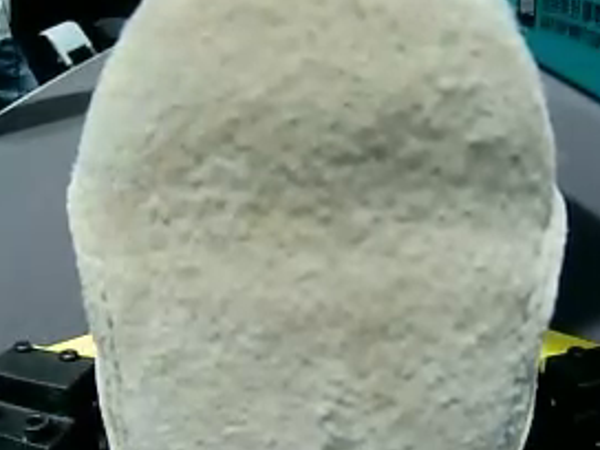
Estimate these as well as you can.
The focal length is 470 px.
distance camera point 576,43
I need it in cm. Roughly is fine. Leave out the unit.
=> 39
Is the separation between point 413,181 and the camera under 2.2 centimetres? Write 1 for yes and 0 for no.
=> 0
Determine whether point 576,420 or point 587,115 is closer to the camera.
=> point 576,420
